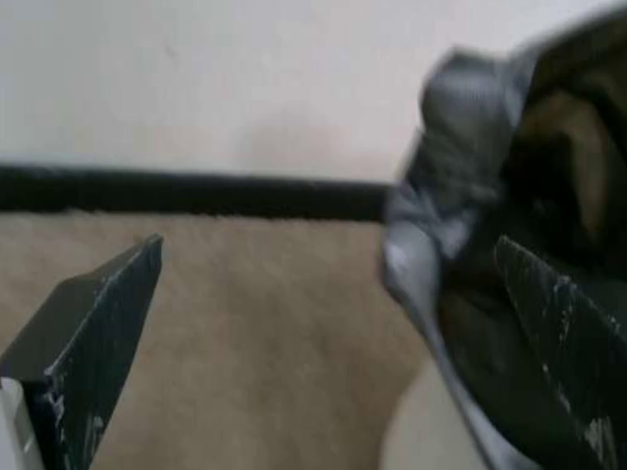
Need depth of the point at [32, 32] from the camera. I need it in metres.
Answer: 0.346 m
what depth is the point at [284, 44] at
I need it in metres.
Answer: 0.412 m
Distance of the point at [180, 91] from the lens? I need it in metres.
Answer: 0.419 m
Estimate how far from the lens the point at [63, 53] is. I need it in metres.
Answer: 0.364 m
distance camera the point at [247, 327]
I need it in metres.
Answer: 0.466 m
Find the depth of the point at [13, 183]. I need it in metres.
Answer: 0.435 m
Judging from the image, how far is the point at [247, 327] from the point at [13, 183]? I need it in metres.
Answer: 0.290 m
